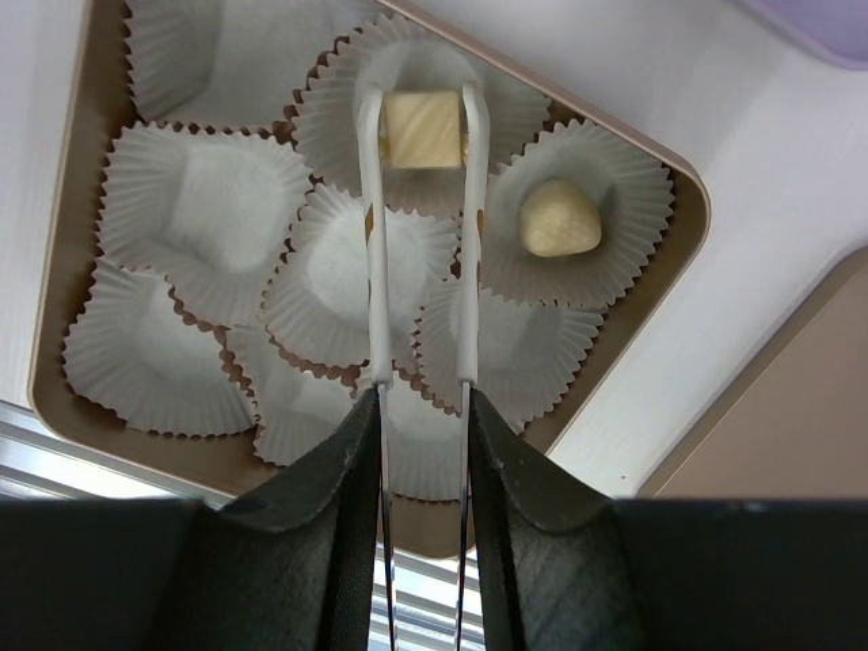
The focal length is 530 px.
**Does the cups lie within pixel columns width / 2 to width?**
no

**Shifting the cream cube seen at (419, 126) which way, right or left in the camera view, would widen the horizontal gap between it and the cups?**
right

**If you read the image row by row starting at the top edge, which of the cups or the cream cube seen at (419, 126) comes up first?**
the cream cube

